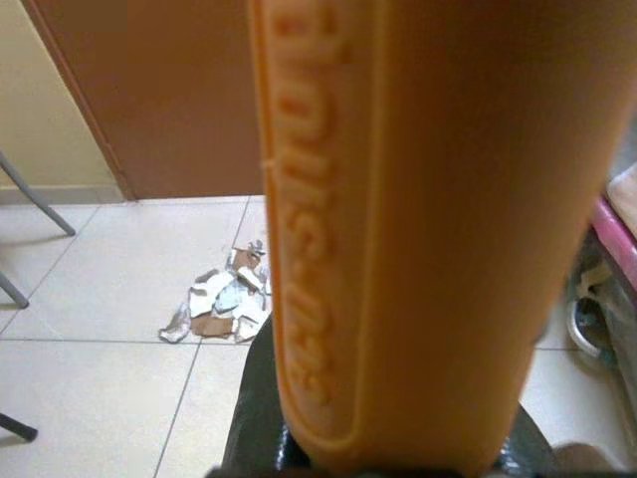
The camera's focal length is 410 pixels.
I need to know which of point (328, 319) and point (208, 312) is farther from the camera. Answer in a sentence. Of point (328, 319) and point (208, 312), the one sitting further away is point (208, 312).
Which of these two is further from the camera: point (492, 414), point (565, 340)? Answer in a sentence. Comparing how far point (492, 414) and point (565, 340) are from the camera, the farther is point (565, 340).
How far off is point (339, 256) from whoever took this picture? Report lengths in cm. Answer in a sentence. The depth at point (339, 256) is 5.0 centimeters.
Between point (127, 451) and point (328, 319), what's the distance? Report lengths in cm. Answer in a sentence. A straight line from point (127, 451) to point (328, 319) would be 93.7 centimeters long.
